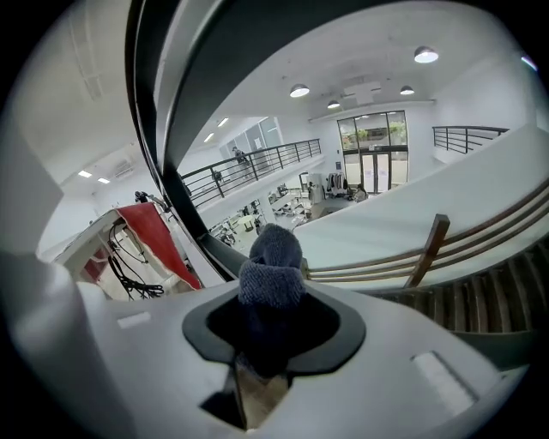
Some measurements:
[request] Is point 304,229 more distant from the camera than 1 m?
[reply] Yep.
[request] What's the camera's distance to point 321,277? Round it. Reply in plain English.
[reply] The range from the camera to point 321,277 is 2.6 m.
[request] I'd like the distance from the camera to point 296,148. Round it. Reply in plain English.
[reply] The distance between the lens and point 296,148 is 5.2 m.
[request] How far would I have to move to get from point 304,229 to point 238,121 in a straight line? Round it. Reply in plain English.
[reply] From point 304,229 to point 238,121 it is 6.0 m.
[request] Guess how far point 385,153 is from the lens. Round it. Reply in plain English.
[reply] The estimated depth of point 385,153 from the camera is 5.1 m.
[request] Point 239,197 vs point 337,303: is the first one nearer the camera?
[reply] Nope.
[request] How far from point 337,303 is point 385,153? Round it. Reply in plain English.
[reply] The vector from point 385,153 to point 337,303 has a length of 8.0 m.
[request] If you measured straight from point 296,148 to point 239,197 with a ruler, what would you get? Round it. Reply in plain English.
[reply] The segment joining point 296,148 and point 239,197 has a length of 3.6 m.
